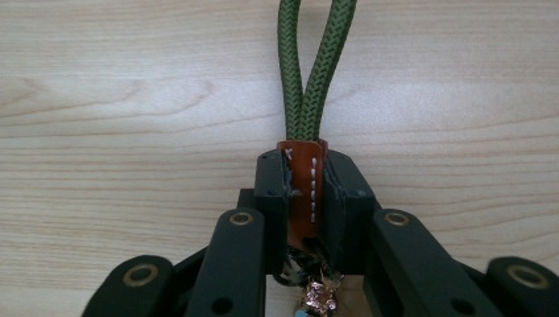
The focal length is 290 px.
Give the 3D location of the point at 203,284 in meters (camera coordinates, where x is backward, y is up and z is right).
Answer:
(-0.052, -0.023, -0.014)

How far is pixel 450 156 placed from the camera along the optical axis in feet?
0.403

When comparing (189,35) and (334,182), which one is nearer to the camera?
(334,182)

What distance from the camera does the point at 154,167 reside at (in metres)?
0.129

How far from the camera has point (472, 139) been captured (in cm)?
12.2

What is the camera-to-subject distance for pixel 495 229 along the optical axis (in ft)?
0.402

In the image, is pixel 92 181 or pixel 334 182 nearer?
pixel 334 182

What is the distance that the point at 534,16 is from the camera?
120mm

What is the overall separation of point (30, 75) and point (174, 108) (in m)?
0.070

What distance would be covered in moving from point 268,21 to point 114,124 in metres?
0.084

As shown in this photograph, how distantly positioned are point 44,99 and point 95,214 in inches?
2.29

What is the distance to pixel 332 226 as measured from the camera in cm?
8.3

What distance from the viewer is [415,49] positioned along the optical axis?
0.123m

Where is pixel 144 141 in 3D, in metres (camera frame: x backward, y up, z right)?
(-0.129, 0.007, -0.061)

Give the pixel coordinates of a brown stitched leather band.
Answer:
[305,192]

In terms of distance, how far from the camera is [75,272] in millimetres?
132

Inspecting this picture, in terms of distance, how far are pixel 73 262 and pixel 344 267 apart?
126 mm
